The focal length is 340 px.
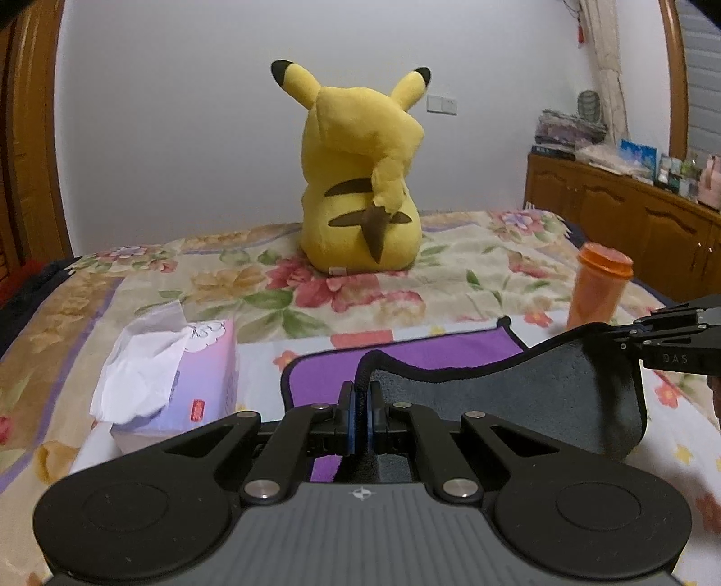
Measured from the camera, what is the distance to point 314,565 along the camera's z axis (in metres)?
0.040

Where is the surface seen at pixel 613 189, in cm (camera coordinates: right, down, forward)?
(112.0, -55.3, 112.7)

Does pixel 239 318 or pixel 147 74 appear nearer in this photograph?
pixel 239 318

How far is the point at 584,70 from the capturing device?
133.0cm

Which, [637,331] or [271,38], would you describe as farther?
[271,38]

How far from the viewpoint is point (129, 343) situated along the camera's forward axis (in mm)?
244

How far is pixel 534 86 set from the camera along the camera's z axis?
1.428 metres

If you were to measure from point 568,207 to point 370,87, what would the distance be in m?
1.156

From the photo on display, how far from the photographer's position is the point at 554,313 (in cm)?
47.8

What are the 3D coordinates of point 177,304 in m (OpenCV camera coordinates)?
(-0.175, -0.008, 0.279)

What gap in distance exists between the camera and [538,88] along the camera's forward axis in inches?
56.48

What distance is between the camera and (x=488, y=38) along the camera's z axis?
1.255 metres

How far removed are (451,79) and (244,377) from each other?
171.1cm

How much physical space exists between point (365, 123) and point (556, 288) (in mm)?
476

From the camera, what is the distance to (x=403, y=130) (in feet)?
1.646

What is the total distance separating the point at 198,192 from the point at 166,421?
145.0 centimetres

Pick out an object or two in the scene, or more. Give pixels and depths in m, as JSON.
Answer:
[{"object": "tissue box", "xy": [180, 379], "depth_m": 0.235}, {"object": "towel", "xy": [518, 392], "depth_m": 0.224}, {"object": "yellow Pikachu plush", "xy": [361, 199], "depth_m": 0.560}, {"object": "wooden cabinet", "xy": [631, 226], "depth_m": 1.075}]

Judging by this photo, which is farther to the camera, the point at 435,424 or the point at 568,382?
the point at 568,382
